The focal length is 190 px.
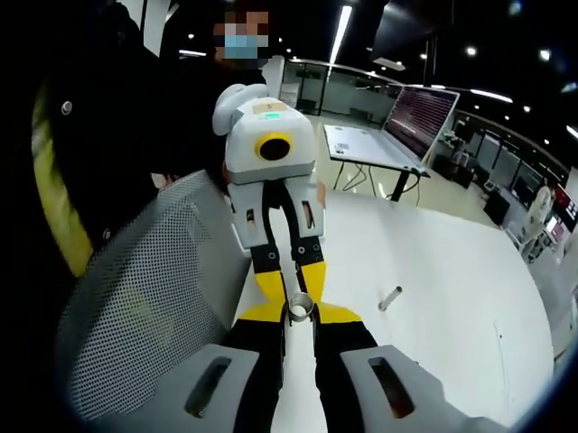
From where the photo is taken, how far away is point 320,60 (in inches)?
165.37

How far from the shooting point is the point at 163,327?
0.14 meters

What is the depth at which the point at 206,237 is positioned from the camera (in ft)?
0.79

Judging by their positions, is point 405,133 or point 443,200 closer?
point 405,133

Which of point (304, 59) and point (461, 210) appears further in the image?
point (304, 59)

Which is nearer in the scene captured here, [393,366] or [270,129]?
[393,366]

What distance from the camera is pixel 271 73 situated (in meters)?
4.61

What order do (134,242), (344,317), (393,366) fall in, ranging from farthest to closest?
(134,242)
(344,317)
(393,366)

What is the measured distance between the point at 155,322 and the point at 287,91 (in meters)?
6.35

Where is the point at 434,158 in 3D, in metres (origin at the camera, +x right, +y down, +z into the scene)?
(3.469, -1.555, 3.696)

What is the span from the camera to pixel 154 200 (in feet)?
0.56

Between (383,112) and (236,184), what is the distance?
600.3 centimetres

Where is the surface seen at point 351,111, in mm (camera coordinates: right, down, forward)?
(1625, -3212, 4817)

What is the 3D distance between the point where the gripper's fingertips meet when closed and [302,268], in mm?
32

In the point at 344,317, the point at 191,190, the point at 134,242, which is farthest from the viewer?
the point at 191,190

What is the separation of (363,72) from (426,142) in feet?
18.92

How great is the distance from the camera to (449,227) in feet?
1.61

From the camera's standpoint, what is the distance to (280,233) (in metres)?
0.39

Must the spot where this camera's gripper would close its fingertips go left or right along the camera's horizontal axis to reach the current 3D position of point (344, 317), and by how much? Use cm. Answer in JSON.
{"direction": "right", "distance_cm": 2.1}

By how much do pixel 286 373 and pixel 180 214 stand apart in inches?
9.45

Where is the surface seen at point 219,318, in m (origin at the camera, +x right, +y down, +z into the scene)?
(-0.113, 0.144, 0.234)

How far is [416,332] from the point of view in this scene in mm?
232

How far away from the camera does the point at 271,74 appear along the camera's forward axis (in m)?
4.64

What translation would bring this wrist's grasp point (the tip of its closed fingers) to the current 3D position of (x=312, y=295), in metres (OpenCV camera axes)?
(0.009, -0.002, 0.017)

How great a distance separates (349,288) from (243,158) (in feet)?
0.88

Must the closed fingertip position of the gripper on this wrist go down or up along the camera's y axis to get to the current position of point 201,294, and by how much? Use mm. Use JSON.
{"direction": "down", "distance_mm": 36}

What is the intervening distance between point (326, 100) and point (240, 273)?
233.53 inches
